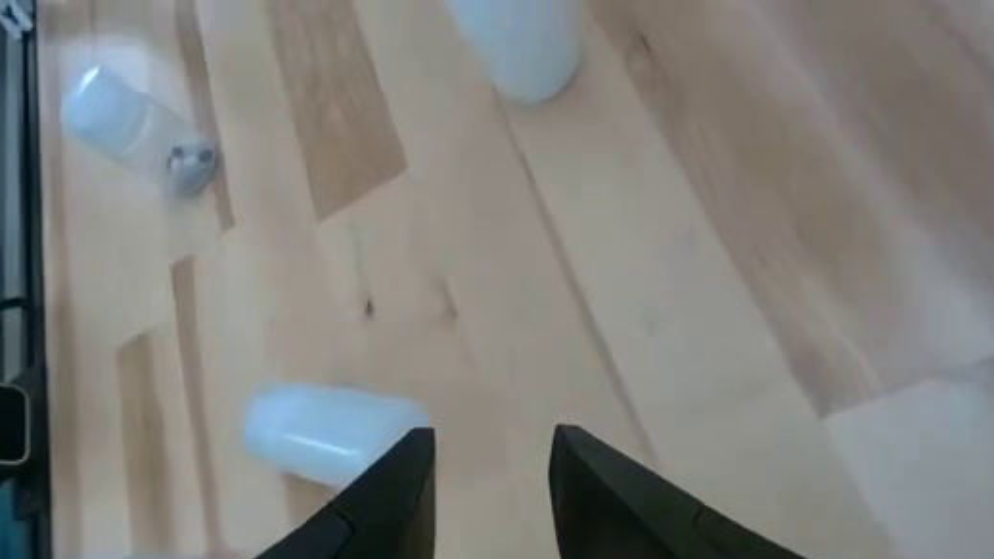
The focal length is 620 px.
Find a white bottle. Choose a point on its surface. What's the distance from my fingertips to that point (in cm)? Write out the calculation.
Where the fingertips would meet: pixel (497, 455), depth: about 10.9 cm
White bottle: pixel (324, 431), depth: about 20.3 cm
Ahead = object depth - fingertip depth = 20.3 - 10.9 = 9.4 cm
Right of the fingertips: about -4.7 cm
Down from the fingertips: about 0.8 cm
Straight-line distance = sqrt(ahead^2 + right^2 + down^2) = sqrt(9.4^2 + (-4.7)^2 + 0.8^2) = 10.5 cm
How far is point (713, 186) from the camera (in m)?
0.193
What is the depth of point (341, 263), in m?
0.256
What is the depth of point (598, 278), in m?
0.203
